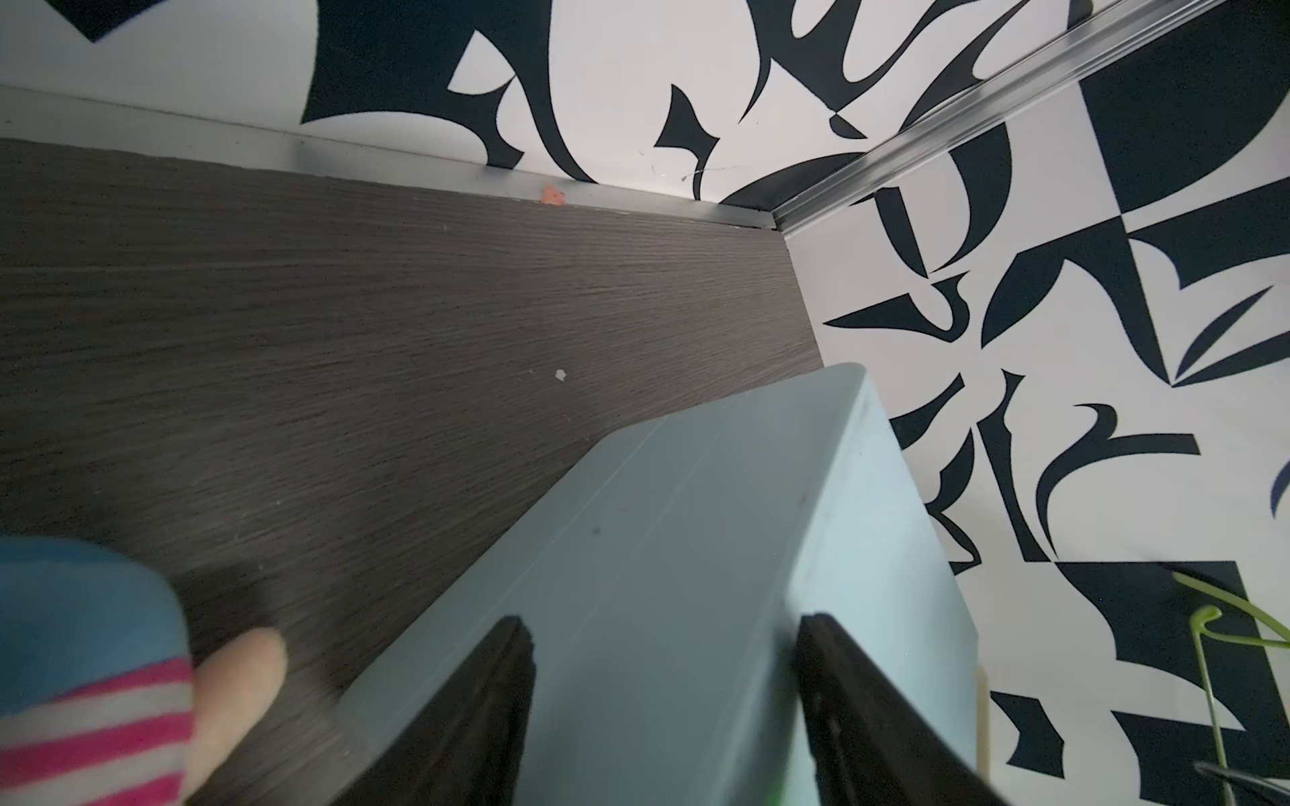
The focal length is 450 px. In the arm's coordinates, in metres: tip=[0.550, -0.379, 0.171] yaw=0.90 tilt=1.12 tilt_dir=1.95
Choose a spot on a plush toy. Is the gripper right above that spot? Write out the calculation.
Plush toy: pixel (118, 726)
Where the gripper would land: (576, 638)
Error right in the picture ≈ -0.075 m
Error up in the picture ≈ -0.013 m
Picture right, in the arm's axes = (cos(yaw), sin(yaw)) = (cos(0.90), sin(0.90)) = (0.622, 0.783)
Picture up, in the arm's axes = (-sin(yaw), cos(yaw)) = (-0.783, 0.622)
Move = error right × picture right + error up × picture up = -0.075 × (0.622, 0.783) + (-0.013) × (-0.783, 0.622) = (-0.036, -0.067) m
Target = tip + move = (0.550, -0.379) + (-0.036, -0.067) = (0.514, -0.446) m
Length of the move = √((-0.036)² + (-0.067)²) = 0.076 m
Lined up (within 0.02 m)? 0.076 ≥ 0.02, so no
